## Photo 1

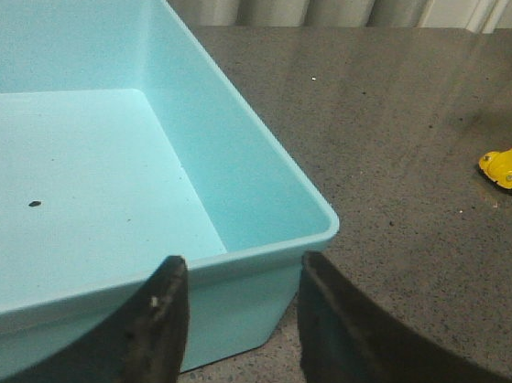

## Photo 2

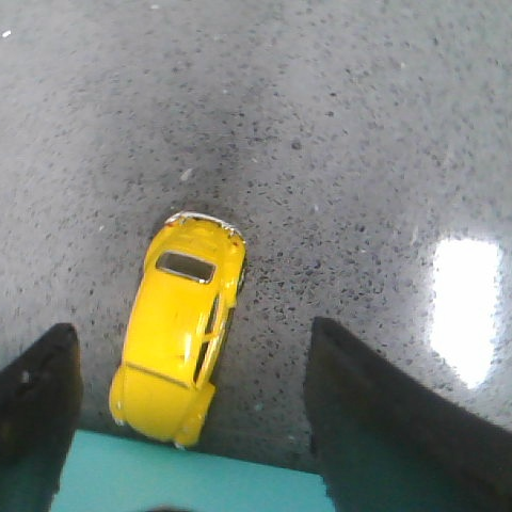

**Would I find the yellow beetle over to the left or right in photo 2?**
left

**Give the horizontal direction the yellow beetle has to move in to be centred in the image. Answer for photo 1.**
left

